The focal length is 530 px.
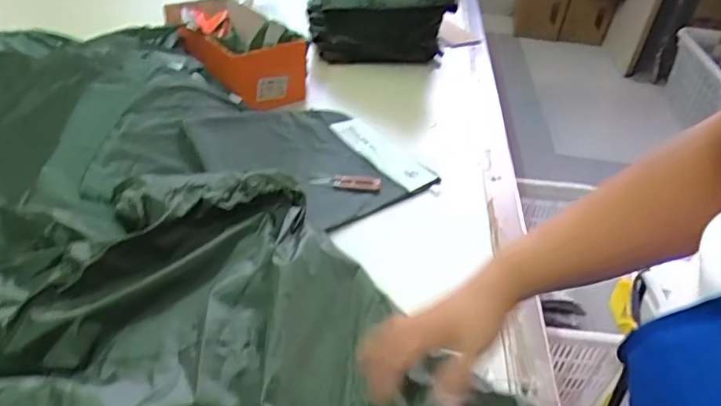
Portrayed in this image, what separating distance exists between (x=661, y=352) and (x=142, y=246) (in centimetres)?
51.9

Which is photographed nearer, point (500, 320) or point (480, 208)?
point (500, 320)

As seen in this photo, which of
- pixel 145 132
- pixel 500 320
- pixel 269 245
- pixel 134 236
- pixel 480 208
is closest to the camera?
pixel 500 320

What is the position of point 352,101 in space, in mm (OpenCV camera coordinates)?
(-19, -237, 1232)

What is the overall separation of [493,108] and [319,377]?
1.07 meters

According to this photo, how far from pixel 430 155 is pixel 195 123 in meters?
0.44

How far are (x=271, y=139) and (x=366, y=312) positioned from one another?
13.93 inches

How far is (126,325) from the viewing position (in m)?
0.55

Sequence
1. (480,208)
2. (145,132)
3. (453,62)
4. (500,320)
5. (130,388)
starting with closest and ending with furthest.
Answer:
1. (500,320)
2. (130,388)
3. (145,132)
4. (480,208)
5. (453,62)

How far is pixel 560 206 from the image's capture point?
70.62 inches

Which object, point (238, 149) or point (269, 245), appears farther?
point (238, 149)

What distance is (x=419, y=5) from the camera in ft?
3.86

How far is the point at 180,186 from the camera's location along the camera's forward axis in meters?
0.65

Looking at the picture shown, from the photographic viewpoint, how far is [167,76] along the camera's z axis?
80.5 cm

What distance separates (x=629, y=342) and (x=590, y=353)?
3.975 feet

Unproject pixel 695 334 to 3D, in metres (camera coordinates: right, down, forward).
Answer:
(0.127, 0.050, 0.209)

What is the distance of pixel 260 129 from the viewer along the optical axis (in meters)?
0.82

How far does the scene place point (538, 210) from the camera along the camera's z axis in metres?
1.76

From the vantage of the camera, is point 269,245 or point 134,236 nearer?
point 134,236

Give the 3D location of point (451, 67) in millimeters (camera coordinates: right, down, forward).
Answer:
(236, -352, 1374)

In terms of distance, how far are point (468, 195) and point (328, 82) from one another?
0.40 m

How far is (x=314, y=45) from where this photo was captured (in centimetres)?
108.9

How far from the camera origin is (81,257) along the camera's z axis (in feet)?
1.83
